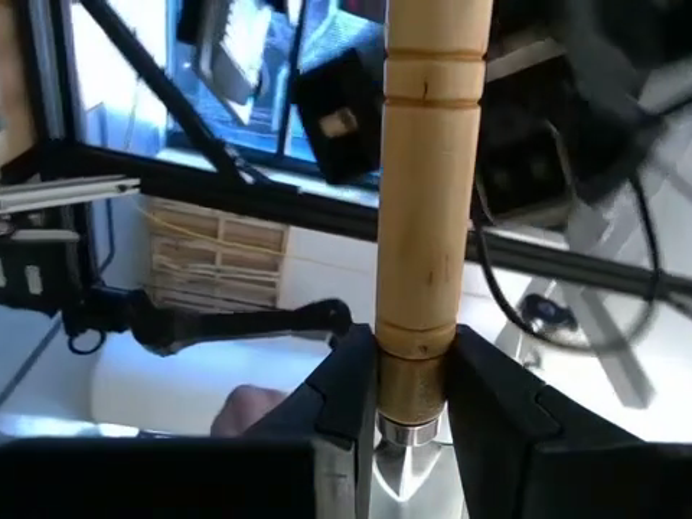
3D distance between the trowel at (426, 188) and the surface at (371, 270): 11.1 feet.
3D distance between the surface at (336, 278) and the surface at (293, 270): 1.1 feet.
3D distance between the surface at (247, 287) and the surface at (361, 278): 3.1 feet.
3D distance between the surface at (599, 391) and the surface at (309, 82): 10.4 feet.
the trowel at (426, 188) observed depth: 0.3 feet.
